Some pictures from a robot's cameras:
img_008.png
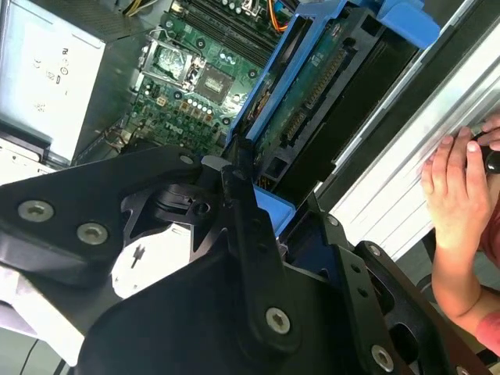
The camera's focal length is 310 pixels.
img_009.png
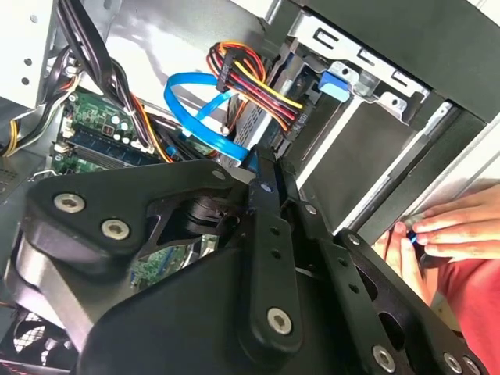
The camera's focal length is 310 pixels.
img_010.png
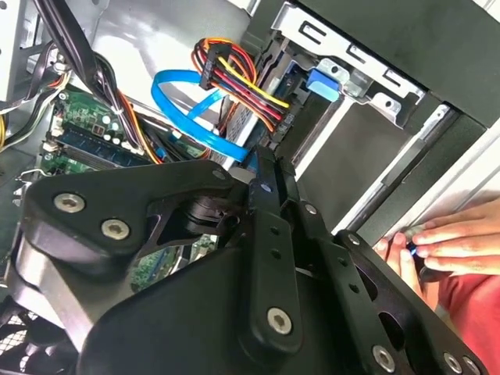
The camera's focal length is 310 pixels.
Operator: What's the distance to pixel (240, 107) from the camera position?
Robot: around 0.231 m
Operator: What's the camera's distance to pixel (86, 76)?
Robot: around 0.201 m
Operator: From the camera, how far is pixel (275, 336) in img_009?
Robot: around 0.059 m
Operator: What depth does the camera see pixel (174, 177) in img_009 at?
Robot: around 0.097 m
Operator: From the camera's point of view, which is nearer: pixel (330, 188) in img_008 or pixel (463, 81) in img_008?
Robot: pixel (330, 188) in img_008
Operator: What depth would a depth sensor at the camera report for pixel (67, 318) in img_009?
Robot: around 0.064 m
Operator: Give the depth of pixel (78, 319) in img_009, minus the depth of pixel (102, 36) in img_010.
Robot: -0.220 m
